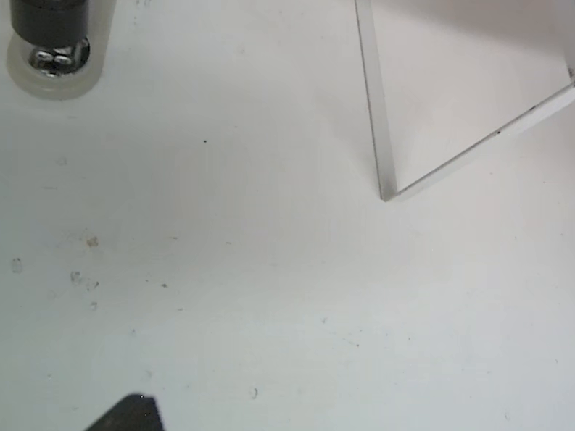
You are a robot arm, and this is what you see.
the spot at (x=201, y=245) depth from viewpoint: 26.0 centimeters
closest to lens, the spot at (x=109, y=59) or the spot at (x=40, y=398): the spot at (x=40, y=398)
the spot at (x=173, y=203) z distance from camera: 26.0 centimeters
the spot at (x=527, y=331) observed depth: 30.7 centimeters
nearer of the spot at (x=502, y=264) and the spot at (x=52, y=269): the spot at (x=52, y=269)
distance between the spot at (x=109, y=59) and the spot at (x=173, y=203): 7.8 centimeters
